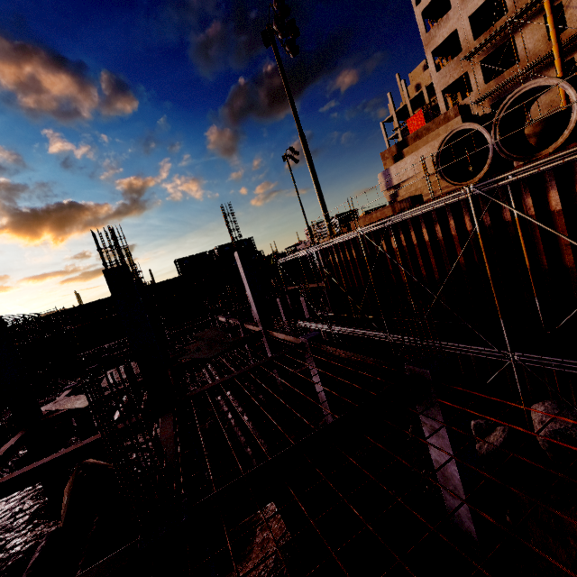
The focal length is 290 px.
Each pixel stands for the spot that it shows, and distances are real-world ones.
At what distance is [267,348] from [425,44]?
36.0 metres

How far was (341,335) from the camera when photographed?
16.8 meters

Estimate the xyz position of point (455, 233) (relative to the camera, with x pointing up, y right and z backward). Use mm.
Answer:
(1645, 5045, -8703)

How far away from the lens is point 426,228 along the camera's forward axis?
31.3ft

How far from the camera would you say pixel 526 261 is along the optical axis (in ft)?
23.5

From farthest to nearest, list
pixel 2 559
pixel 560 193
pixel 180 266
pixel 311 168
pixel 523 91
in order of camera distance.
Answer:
pixel 180 266, pixel 311 168, pixel 2 559, pixel 523 91, pixel 560 193

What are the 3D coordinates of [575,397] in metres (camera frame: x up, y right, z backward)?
(-2.75, 7.26, -7.29)

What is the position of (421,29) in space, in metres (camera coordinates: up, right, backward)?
(27.05, 13.88, -30.11)

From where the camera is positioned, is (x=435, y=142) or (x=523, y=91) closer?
(x=523, y=91)

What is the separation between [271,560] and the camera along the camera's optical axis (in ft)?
22.9

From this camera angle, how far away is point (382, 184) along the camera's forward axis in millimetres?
14805

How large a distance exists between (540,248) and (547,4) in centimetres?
2587

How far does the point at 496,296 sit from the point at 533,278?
4.95ft

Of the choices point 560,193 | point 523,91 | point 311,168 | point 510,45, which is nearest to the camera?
point 560,193

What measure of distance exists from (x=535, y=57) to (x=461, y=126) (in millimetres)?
25553

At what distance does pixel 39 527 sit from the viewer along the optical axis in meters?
10.6

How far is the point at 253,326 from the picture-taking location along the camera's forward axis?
54.0ft

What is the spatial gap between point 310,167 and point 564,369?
43.7 feet

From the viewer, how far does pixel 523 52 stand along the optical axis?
23.8 m

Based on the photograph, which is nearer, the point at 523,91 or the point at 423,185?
the point at 523,91

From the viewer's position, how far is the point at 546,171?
21.0 ft

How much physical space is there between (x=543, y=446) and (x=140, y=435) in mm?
18975

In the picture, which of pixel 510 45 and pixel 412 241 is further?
pixel 510 45
